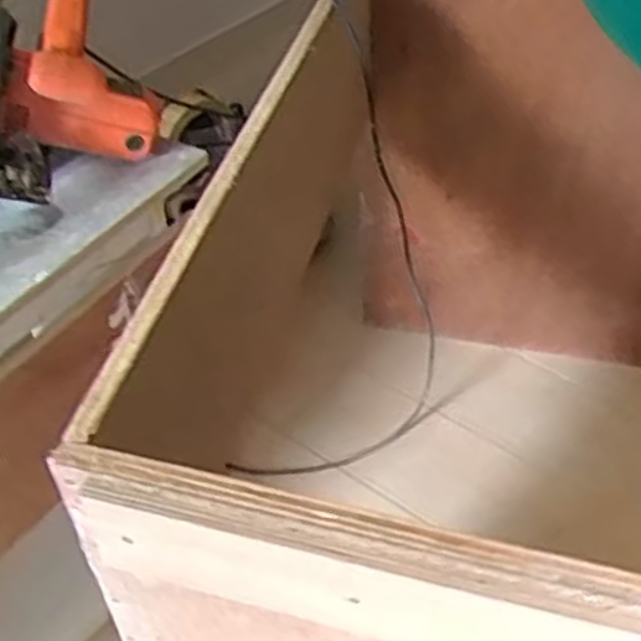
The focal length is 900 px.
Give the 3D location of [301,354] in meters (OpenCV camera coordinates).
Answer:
(-0.034, 0.061, 1.625)

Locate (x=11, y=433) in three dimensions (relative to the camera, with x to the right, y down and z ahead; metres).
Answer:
(-0.340, 0.124, 0.989)

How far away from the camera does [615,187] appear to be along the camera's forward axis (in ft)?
4.51

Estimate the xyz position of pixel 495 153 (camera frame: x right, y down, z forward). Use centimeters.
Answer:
(26.8, -25.7, 137.5)

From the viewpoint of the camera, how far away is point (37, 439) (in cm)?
101.7

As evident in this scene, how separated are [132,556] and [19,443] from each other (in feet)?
1.43

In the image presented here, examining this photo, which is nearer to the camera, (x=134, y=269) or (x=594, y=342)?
(x=134, y=269)

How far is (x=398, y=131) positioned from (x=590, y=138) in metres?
0.29

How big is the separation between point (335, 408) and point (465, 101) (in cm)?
55.1

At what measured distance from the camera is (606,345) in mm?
1539

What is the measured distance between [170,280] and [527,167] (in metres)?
0.80

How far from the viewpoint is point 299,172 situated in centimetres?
130.4

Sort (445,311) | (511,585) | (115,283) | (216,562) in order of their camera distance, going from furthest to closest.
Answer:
1. (445,311)
2. (115,283)
3. (216,562)
4. (511,585)

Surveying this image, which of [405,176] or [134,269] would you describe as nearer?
[134,269]

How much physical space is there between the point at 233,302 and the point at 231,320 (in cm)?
3.2

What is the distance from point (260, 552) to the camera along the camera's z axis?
1.839 feet

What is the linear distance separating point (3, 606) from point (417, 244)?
84.5cm

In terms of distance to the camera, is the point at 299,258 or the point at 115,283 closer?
the point at 115,283

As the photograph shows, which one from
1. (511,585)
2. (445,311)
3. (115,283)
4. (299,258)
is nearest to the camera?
(511,585)

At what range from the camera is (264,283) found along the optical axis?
1435 millimetres

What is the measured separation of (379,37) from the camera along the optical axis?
124.1 cm

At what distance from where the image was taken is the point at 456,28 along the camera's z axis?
49.10 inches

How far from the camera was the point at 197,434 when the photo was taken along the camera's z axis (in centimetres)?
149.3
